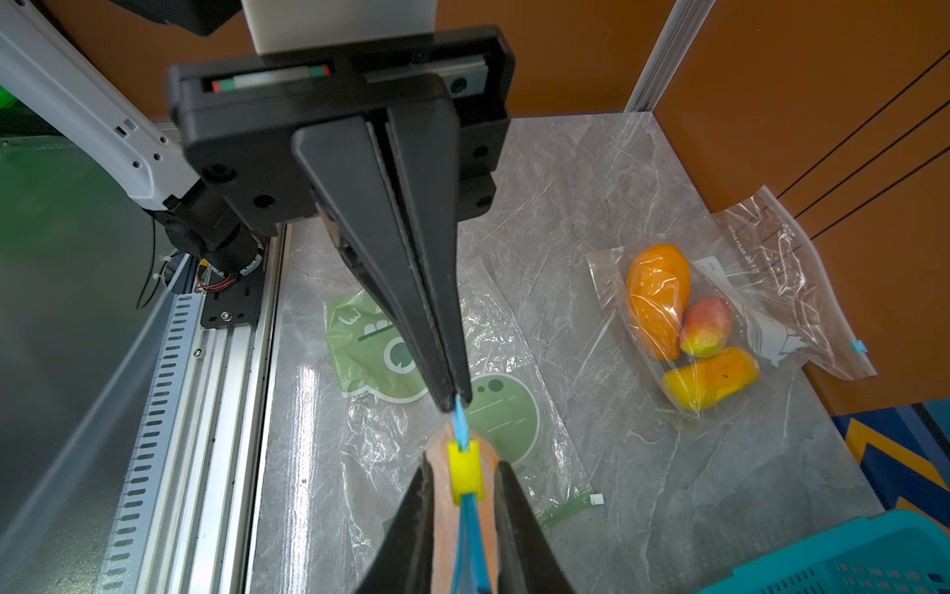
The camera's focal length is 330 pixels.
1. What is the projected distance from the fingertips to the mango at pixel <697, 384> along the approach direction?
About 23.8 centimetres, forward only.
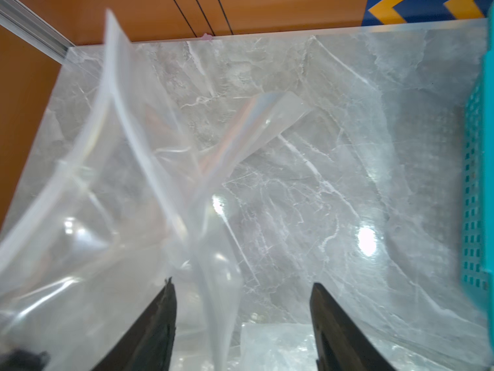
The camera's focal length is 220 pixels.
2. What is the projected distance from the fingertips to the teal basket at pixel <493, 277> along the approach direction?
About 2.6 centimetres, forward only.
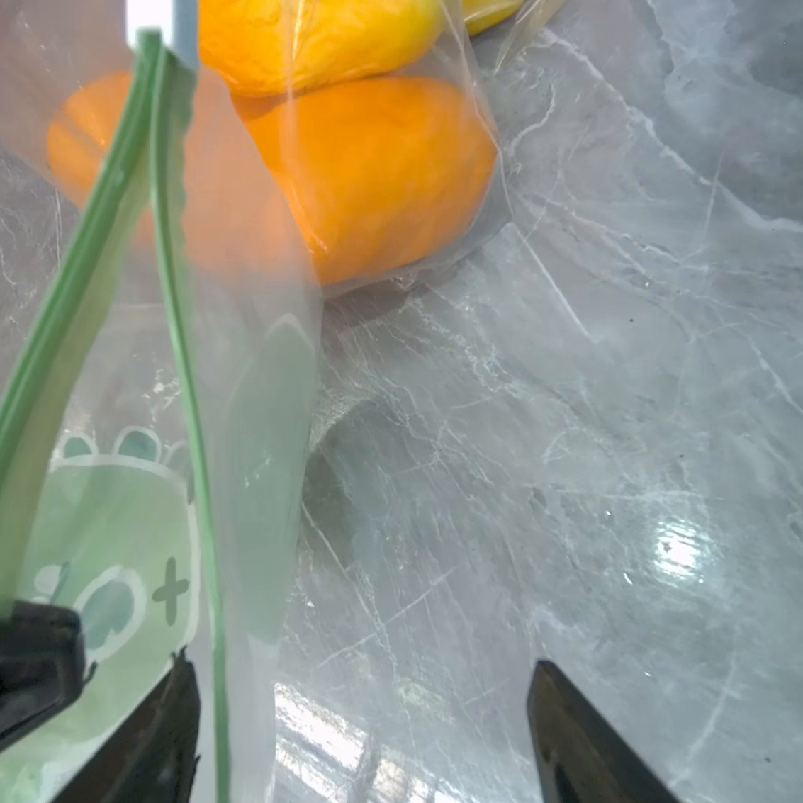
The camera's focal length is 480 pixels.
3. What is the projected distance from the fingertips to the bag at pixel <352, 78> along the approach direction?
About 17.1 centimetres, forward only.
